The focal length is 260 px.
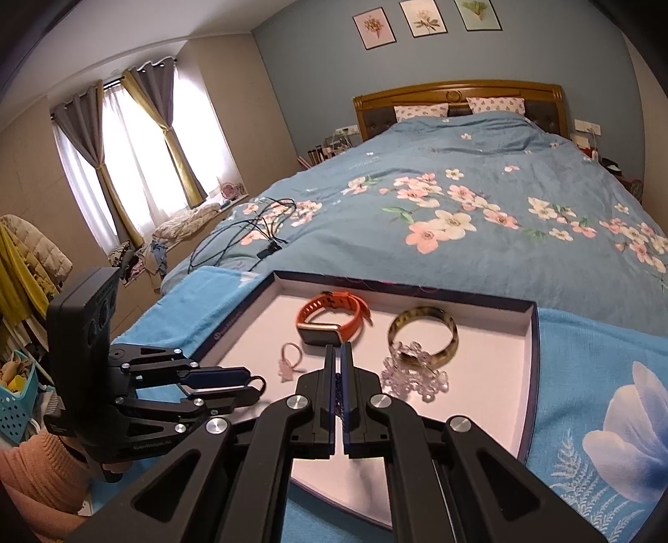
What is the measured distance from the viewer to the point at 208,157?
2.135m

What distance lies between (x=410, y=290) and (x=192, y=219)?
2198 mm

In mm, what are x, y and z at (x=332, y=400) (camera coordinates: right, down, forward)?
(-1, 38, 83)

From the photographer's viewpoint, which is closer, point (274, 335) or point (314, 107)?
point (274, 335)

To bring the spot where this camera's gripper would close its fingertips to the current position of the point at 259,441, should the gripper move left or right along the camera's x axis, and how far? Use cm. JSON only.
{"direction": "left", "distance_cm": 2.2}

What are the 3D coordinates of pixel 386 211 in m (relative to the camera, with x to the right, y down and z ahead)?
(0.107, -0.162, 0.511)

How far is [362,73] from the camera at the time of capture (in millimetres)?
1648

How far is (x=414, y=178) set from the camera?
2.129 feet

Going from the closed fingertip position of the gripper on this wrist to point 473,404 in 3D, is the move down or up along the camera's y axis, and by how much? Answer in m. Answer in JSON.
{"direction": "down", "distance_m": 0.046}

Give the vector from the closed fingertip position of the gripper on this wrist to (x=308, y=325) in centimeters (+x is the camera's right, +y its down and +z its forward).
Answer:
(-2.5, -0.4, 10.0)

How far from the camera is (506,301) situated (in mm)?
178

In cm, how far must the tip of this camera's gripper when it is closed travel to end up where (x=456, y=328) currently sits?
12.1

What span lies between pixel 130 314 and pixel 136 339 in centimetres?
175.3

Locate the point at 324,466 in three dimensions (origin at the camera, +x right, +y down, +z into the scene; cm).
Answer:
(-0.7, 12.3, 14.8)

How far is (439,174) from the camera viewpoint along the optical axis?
2.198ft

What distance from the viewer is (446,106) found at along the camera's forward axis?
1.405 m

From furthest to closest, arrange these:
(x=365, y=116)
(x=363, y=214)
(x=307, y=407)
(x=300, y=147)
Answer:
(x=300, y=147)
(x=365, y=116)
(x=363, y=214)
(x=307, y=407)

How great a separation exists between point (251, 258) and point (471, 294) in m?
0.621

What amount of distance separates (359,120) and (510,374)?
2.381 m

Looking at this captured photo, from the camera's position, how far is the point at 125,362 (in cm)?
15.3

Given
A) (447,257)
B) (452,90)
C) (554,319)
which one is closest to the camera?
(554,319)

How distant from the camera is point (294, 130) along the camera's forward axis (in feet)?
8.053

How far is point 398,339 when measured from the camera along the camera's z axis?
217 millimetres

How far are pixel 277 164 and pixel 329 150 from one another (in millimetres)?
624

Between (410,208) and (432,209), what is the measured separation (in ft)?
0.154

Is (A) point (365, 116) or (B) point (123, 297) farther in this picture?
(A) point (365, 116)

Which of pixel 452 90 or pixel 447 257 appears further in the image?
pixel 452 90
